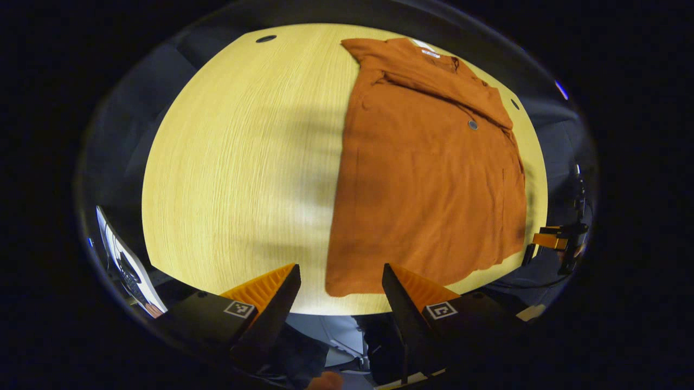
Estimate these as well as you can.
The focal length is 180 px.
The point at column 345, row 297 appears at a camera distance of 19.3 centimeters.
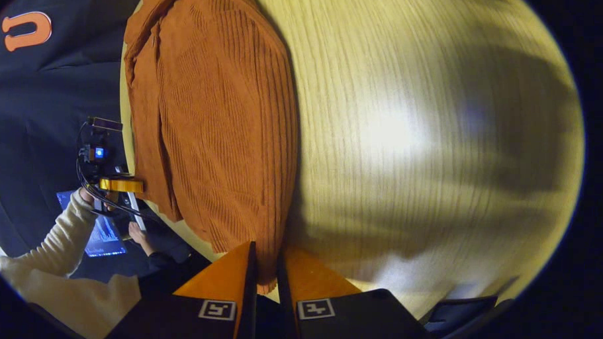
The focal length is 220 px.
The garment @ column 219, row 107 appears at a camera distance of 13.8 centimeters.
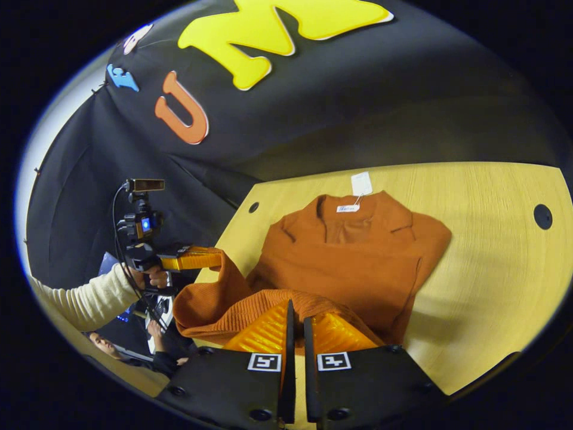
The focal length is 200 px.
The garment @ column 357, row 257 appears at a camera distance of 35.5 centimeters.
